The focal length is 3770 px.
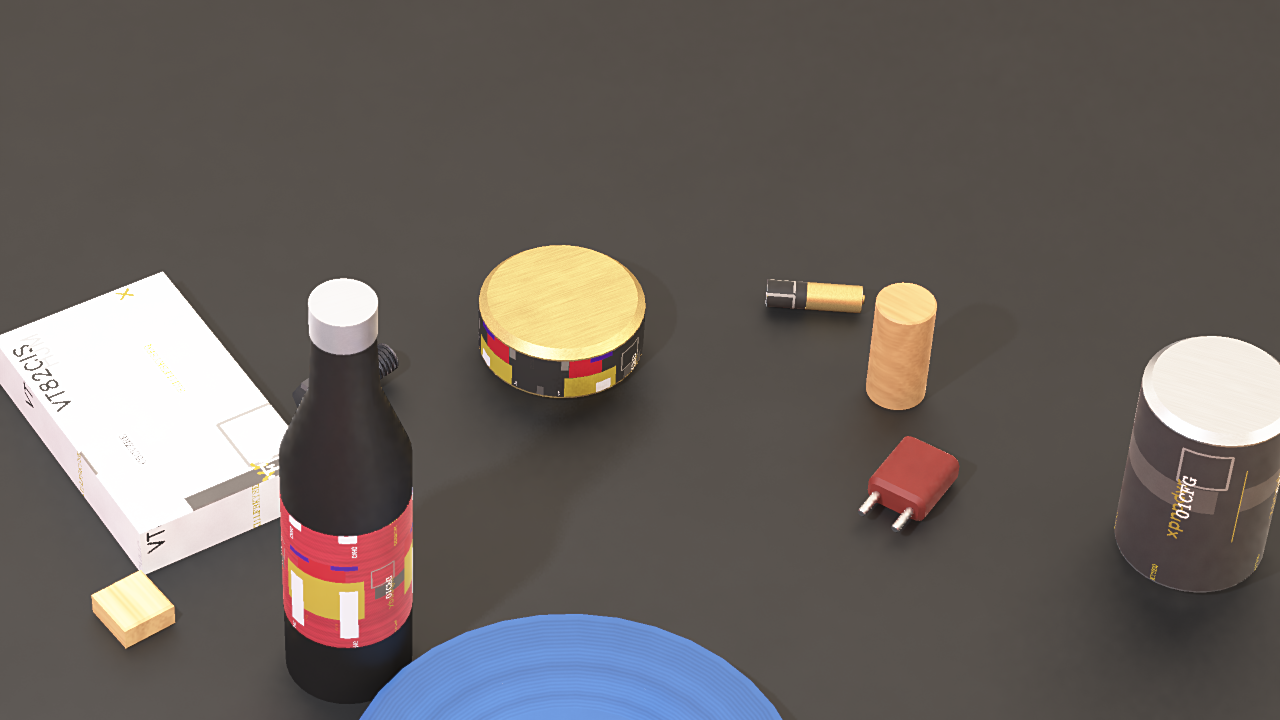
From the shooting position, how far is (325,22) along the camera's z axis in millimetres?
2125

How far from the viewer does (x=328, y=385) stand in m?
1.644

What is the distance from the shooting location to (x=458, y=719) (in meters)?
1.753

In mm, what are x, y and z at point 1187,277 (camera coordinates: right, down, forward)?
(291, -44, 2004)

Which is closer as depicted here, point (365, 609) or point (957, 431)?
point (365, 609)

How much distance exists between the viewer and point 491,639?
177.7cm

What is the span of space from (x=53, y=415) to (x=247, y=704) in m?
0.190

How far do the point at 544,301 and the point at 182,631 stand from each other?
0.263m

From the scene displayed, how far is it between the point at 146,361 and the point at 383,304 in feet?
0.467

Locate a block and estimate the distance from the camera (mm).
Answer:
(133, 609), 1786 mm

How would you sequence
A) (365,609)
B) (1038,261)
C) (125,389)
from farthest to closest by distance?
(1038,261), (125,389), (365,609)

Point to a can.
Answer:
[561,321]

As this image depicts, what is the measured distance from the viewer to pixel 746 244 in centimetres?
200.8

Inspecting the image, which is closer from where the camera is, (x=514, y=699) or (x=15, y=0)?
(x=514, y=699)

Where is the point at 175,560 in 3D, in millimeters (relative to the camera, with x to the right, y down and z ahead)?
(-225, 97, 1826)

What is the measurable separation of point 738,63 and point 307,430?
53.2 centimetres

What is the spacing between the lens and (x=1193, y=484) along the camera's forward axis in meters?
1.786

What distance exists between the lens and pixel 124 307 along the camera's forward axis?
6.260 ft

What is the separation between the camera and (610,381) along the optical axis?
6.289 feet
